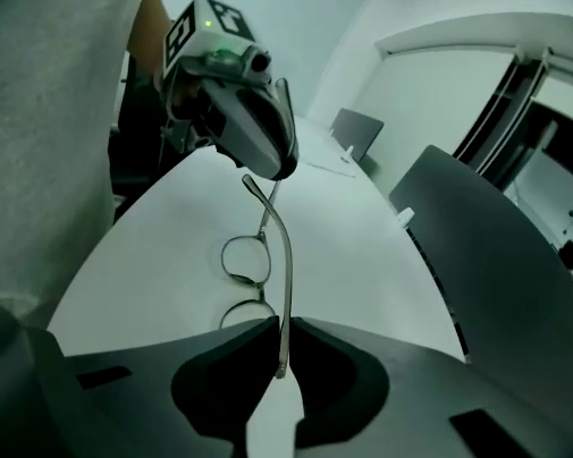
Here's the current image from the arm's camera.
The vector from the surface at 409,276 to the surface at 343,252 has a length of 7.4 in.
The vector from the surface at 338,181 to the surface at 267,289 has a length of 17.4 in.
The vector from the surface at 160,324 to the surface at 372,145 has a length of 55.0 in.
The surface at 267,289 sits 6.8 in from the camera.
